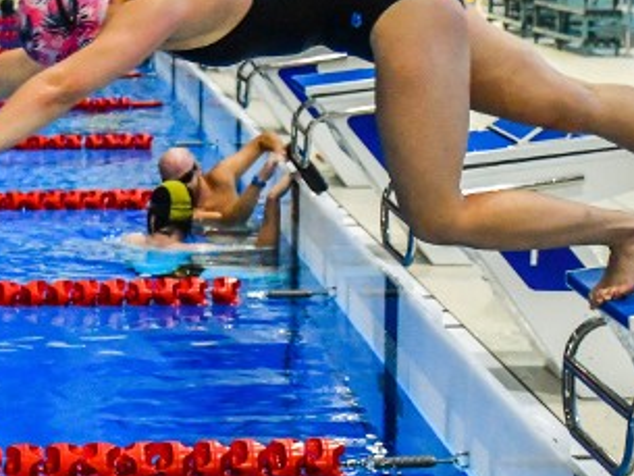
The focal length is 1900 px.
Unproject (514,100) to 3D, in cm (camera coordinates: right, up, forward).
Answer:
(42, 29, 404)

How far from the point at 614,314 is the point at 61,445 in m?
2.24

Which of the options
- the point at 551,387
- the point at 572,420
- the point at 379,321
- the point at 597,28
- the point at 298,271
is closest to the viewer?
the point at 572,420

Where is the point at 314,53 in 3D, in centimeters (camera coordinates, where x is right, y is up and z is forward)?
(-1, 92, 943)

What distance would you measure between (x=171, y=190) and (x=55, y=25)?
13.7 ft

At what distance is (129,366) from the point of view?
255 inches

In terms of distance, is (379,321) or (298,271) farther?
(298,271)

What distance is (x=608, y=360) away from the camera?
511 cm

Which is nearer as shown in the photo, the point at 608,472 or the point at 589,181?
the point at 608,472

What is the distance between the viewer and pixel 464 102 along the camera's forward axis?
3844 mm

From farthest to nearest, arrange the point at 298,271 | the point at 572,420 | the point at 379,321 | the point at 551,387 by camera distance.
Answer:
1. the point at 298,271
2. the point at 379,321
3. the point at 551,387
4. the point at 572,420

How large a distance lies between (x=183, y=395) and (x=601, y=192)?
5.13 feet

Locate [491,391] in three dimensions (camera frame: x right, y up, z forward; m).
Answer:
(0.45, -0.39, 4.88)

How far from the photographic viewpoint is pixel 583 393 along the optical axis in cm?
531

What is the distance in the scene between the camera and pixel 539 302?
5264mm

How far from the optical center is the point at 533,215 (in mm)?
3879

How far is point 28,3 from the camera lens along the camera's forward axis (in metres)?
3.99

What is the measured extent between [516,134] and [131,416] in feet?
4.81

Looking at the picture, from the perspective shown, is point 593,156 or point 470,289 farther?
point 470,289

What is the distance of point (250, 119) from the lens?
11.7 metres

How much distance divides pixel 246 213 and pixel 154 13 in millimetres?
4690

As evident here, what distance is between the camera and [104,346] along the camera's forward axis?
6.75 metres

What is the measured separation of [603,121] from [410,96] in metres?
0.47
